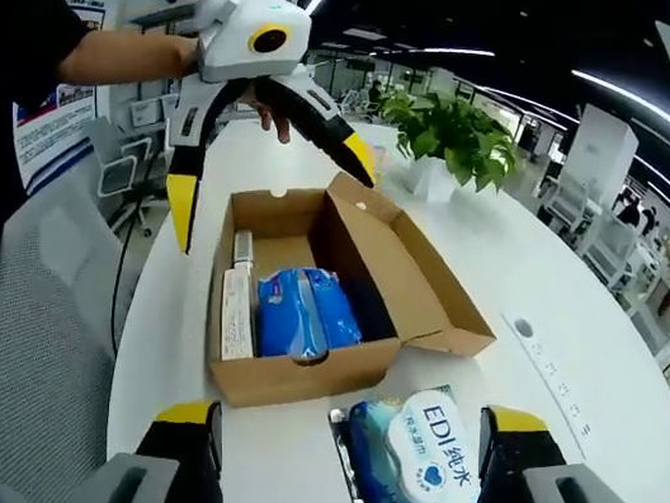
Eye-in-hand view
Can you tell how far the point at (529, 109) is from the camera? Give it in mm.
4357 millimetres

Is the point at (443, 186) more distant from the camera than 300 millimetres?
yes

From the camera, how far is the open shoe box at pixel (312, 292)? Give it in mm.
284 millimetres

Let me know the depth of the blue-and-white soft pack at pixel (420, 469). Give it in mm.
135 millimetres

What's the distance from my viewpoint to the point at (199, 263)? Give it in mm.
379 millimetres

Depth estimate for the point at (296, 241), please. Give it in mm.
447 millimetres

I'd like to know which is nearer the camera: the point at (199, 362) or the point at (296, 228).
the point at (199, 362)

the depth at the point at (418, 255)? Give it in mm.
426 millimetres

